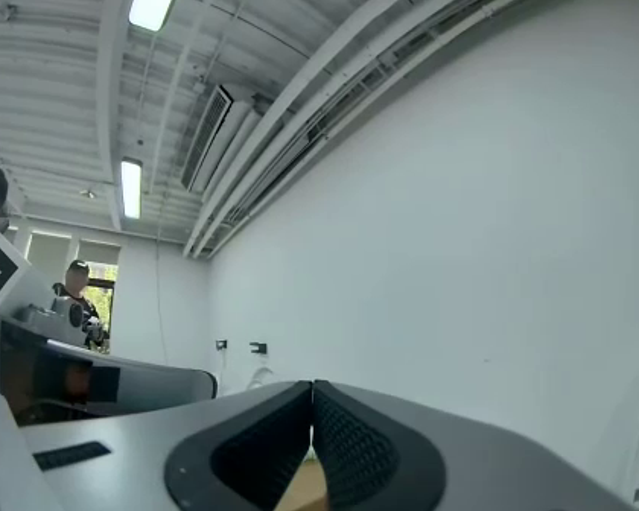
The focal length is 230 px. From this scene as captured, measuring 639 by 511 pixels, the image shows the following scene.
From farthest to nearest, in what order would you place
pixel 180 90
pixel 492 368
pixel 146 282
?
pixel 146 282, pixel 180 90, pixel 492 368

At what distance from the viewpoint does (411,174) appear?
3.766 ft

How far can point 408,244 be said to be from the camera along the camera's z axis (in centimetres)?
108.7

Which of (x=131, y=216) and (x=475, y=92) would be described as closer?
(x=475, y=92)

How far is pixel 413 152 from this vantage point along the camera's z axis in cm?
116.2

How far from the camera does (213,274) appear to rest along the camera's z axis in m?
3.971

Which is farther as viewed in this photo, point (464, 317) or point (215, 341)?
point (215, 341)

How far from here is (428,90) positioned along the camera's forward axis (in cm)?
113.2

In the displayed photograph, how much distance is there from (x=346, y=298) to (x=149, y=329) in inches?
150.98

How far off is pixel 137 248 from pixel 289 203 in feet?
11.704

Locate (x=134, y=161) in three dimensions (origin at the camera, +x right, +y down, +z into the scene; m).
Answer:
(-1.762, -0.922, 1.791)

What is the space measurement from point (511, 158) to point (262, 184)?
2211 mm

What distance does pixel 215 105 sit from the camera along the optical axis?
5.049 ft

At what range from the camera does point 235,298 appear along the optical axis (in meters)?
2.859

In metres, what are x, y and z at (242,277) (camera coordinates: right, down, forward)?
(-0.959, 0.270, 2.780)

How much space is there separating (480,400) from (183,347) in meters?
4.273

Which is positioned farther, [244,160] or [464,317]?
[244,160]

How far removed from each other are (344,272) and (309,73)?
4.027 feet

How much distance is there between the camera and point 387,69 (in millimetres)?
1225

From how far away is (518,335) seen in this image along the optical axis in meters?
0.640

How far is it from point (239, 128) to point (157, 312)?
11.516 feet

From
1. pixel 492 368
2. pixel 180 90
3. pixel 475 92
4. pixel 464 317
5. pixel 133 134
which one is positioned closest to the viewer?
pixel 492 368

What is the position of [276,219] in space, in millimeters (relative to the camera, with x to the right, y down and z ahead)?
(-438, -365, 2306)
